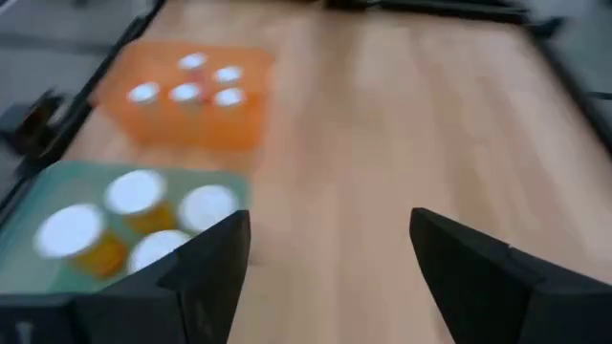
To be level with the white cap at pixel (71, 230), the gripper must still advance 11.8 cm.
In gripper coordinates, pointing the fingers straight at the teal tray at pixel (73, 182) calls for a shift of 27.1 cm left and 7.8 cm down.
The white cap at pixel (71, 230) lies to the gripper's left.
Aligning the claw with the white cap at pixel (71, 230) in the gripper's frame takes 20.0 cm left and 7.7 cm down.
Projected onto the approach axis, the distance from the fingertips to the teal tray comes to 22.1 cm.
